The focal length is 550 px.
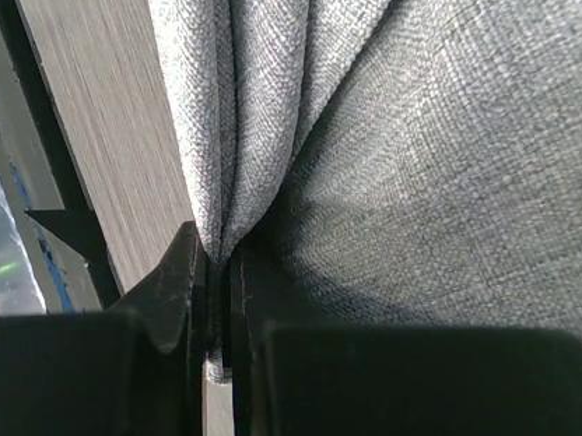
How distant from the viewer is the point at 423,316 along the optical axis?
0.115 meters

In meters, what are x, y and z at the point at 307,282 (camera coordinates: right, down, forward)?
(0.004, 0.016, 0.137)

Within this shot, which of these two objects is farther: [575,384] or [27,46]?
[27,46]

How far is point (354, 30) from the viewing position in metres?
0.096

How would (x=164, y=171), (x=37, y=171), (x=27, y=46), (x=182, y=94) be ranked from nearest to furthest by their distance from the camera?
(x=182, y=94)
(x=164, y=171)
(x=27, y=46)
(x=37, y=171)

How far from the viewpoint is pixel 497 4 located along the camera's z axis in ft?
0.262

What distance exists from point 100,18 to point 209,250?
0.324ft

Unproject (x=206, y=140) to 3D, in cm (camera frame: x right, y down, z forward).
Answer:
(-1.7, -1.6, 11.0)

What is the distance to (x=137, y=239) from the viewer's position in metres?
0.216

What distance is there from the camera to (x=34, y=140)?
0.273m

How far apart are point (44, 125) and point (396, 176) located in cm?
21.9

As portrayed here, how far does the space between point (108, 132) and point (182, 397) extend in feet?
0.475

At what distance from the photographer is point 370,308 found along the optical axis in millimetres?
124

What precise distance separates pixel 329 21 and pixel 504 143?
0.037 meters

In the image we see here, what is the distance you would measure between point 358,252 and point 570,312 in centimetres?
4.2

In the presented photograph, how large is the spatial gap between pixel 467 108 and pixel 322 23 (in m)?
0.030

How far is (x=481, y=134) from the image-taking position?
0.296 feet

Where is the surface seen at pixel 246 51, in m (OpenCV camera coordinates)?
(-0.009, -0.032, 0.104)

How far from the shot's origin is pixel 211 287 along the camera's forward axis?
125 millimetres

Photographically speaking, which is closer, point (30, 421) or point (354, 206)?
point (30, 421)

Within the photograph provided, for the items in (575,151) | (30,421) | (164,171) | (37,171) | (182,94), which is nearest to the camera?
(30,421)

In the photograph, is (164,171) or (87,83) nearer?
(164,171)

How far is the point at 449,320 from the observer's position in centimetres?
11.0
